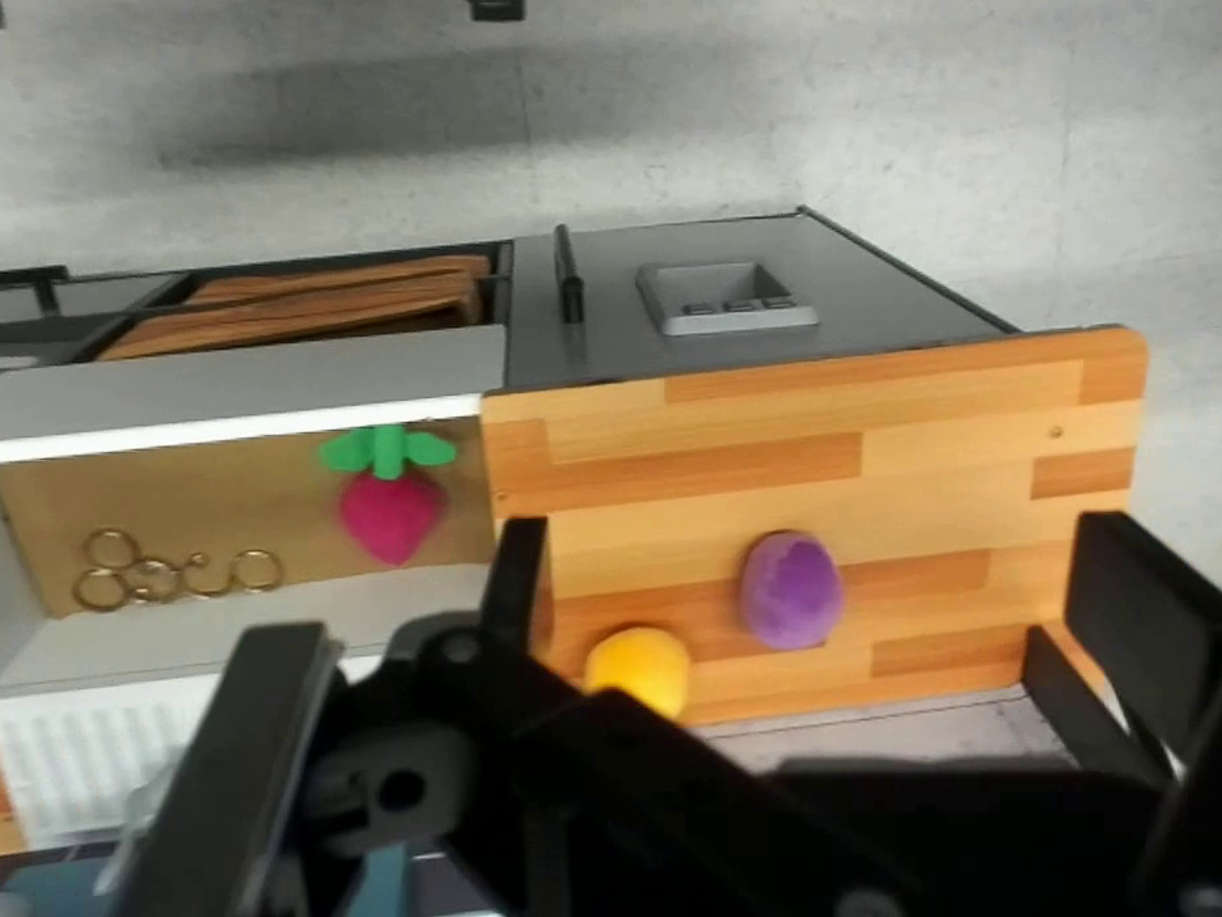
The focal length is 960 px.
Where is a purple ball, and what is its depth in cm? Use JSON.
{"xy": [791, 578], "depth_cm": 56.9}
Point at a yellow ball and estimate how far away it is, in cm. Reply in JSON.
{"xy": [639, 659], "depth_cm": 58.1}
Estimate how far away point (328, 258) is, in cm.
105.2
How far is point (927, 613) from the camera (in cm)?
63.6
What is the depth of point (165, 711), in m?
0.610
